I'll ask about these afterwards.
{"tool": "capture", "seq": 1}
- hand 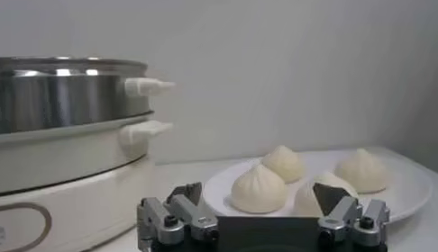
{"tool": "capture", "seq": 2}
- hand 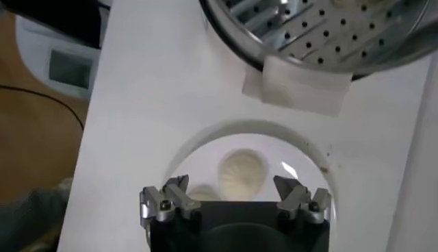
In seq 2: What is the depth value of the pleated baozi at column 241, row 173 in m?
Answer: 0.403 m
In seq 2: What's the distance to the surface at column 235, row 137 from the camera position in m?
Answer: 0.386 m
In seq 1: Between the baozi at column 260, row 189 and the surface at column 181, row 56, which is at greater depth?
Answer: The surface at column 181, row 56
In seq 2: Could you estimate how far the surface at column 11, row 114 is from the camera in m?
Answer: 1.166 m
